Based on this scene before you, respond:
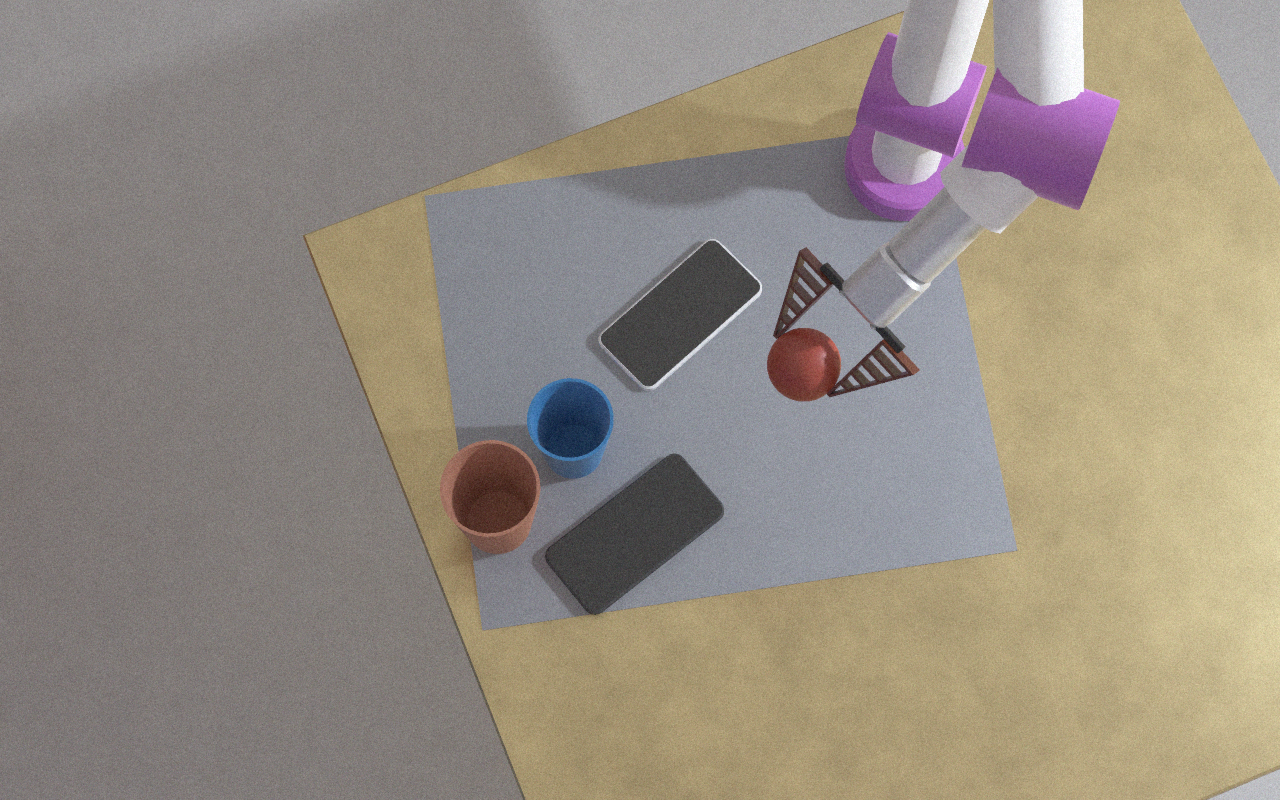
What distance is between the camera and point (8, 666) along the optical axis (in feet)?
9.12

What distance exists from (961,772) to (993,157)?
0.59 metres

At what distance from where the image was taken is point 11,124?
9.853 feet

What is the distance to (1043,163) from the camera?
164.0cm

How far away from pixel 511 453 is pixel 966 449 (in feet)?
1.35

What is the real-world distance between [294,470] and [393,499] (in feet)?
0.42

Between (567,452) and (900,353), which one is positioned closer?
(900,353)

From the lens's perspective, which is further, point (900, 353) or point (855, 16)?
point (855, 16)

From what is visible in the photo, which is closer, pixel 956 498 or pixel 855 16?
pixel 956 498

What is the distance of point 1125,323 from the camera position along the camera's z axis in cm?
211.5

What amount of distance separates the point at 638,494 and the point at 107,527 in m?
1.01

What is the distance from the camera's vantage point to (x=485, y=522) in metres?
2.05

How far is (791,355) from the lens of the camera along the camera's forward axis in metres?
1.76

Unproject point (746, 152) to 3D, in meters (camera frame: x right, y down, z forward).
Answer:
(0.099, -0.230, 2.168)

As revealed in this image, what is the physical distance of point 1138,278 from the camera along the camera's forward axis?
6.983 ft

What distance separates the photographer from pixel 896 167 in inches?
82.28

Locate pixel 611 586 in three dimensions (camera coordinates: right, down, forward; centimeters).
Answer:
(-2.5, 16.2, 203.1)
